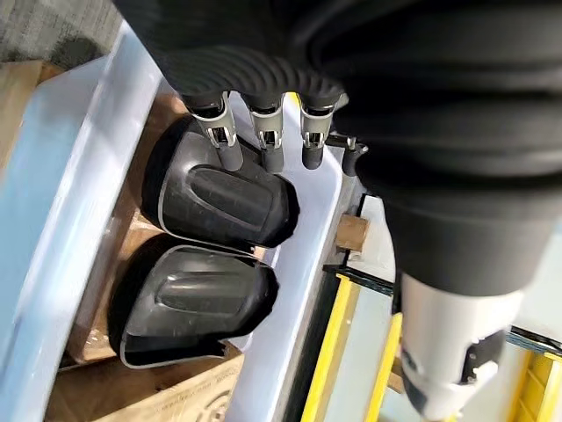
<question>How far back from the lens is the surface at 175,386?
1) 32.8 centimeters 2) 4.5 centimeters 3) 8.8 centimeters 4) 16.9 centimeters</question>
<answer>1)</answer>
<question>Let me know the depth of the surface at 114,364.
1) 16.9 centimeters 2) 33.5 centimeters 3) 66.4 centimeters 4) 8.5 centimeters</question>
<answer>2)</answer>
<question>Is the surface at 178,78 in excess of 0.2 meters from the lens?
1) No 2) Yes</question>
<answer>1)</answer>
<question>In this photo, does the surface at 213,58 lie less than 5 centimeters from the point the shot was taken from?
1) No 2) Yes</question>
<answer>1)</answer>
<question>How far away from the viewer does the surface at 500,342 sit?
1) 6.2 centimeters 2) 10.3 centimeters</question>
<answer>1)</answer>
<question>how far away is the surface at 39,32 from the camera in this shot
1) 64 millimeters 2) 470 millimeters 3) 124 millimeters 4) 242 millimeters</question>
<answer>2)</answer>
